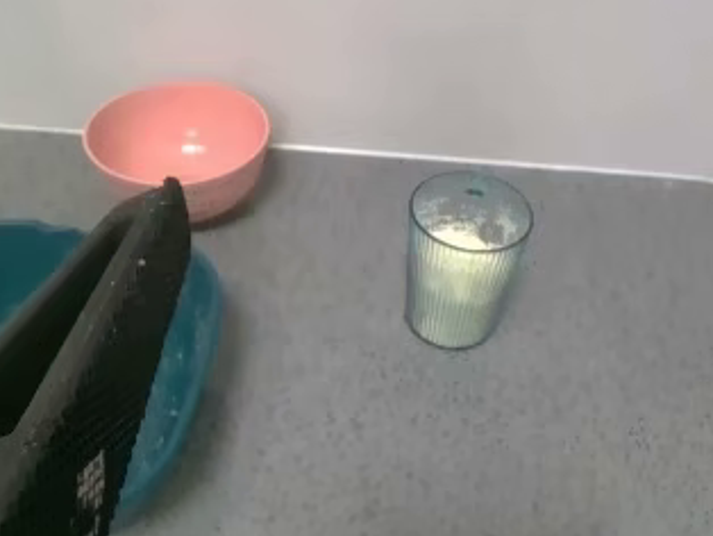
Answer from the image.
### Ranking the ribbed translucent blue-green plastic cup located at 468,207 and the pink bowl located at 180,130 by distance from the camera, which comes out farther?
the pink bowl

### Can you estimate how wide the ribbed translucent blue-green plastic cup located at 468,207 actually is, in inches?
2.8 inches

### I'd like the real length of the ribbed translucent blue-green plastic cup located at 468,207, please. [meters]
0.125 meters

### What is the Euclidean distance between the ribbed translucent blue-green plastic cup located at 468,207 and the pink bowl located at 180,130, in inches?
11.2 inches

